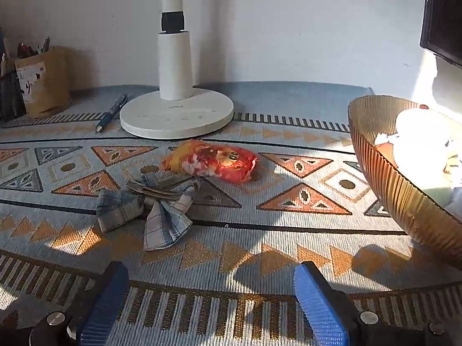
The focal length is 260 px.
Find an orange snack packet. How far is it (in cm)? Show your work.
Position in the image: (210, 162)
Edge pixels: (170, 153), (255, 169)
Span in pixels = √((255 - 170)² + (169 - 153)²) = 86 px
Physical span ≈ 8.2 cm
Distance = focal length × physical span / span in pixels = 260 × 8.2 / 86 = 24.8 cm
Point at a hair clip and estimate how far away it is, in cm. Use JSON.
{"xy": [150, 205], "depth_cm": 20.3}
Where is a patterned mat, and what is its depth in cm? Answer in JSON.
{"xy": [47, 167], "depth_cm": 26.4}
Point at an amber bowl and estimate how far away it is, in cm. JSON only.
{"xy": [413, 201], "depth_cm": 12.7}
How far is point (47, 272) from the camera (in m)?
0.16
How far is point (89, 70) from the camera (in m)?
0.41
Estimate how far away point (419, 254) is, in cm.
16.6
